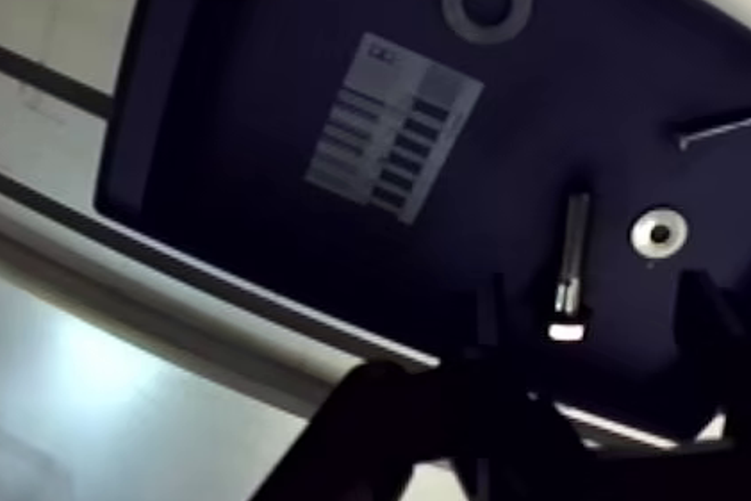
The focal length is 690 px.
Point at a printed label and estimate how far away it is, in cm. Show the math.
Location: (395, 125)
Endpoints: (334, 105), (447, 154)
Span in the image = √((447 − 334)² + (154 − 105)²) = 123 px
True span ≈ 3.5 cm
Depth = focal length × true span ÷ span in the image = 690 × 3.5 ÷ 123 = 19.6 cm
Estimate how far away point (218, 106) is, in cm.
19.0
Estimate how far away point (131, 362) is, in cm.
23.6
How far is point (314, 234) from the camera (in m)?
0.210
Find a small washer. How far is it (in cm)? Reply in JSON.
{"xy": [660, 232], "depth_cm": 20.7}
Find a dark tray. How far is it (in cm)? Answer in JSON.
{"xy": [255, 47], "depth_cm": 18.1}
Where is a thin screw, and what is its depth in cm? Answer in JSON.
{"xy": [723, 129], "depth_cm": 18.6}
